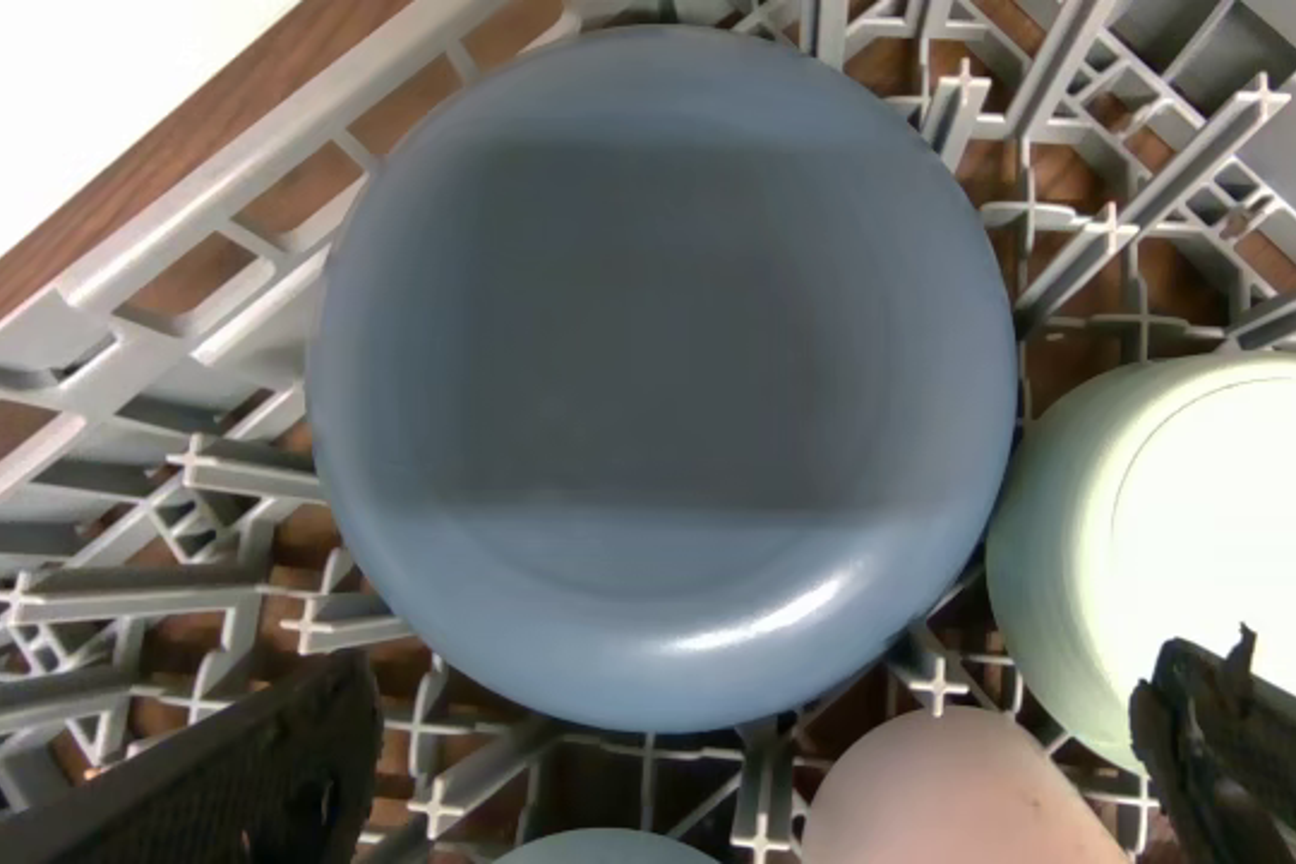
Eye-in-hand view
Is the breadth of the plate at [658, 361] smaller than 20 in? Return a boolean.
True
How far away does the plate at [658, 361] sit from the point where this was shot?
The camera is 7.1 in from the plate at [658, 361].
